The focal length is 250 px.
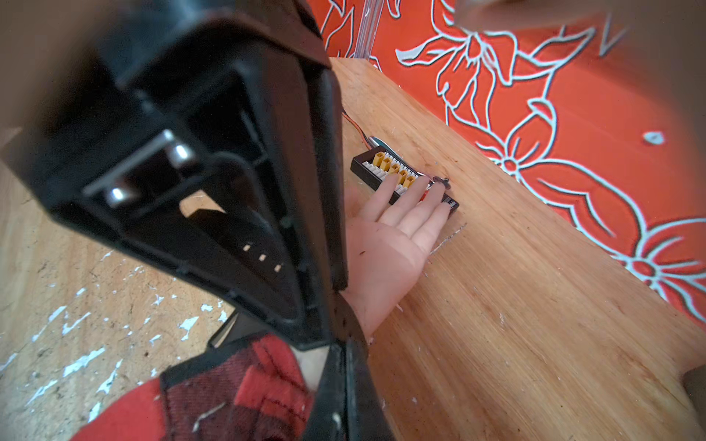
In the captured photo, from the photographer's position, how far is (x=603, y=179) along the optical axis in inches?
15.07

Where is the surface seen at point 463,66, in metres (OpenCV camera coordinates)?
(0.253, -0.296, 0.529)

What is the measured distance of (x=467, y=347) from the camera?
0.226m

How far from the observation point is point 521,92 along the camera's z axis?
1.477 ft

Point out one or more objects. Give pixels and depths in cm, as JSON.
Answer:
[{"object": "black board", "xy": [373, 168], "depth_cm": 34.4}]

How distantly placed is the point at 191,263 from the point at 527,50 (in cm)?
58.5

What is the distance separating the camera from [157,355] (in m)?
0.170

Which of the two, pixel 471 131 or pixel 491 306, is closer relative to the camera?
pixel 491 306

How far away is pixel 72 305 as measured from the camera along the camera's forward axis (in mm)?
177

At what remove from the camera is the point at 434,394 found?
19.4cm

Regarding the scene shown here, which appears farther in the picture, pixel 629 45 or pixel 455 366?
pixel 629 45

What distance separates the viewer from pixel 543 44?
0.414m

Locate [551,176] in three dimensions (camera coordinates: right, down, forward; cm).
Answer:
(36.5, -6.3, 43.7)

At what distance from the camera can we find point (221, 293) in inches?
2.96

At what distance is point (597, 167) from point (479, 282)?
30.1 centimetres

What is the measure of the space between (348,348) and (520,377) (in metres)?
0.222

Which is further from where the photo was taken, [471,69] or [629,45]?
[471,69]

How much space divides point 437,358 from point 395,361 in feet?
0.127
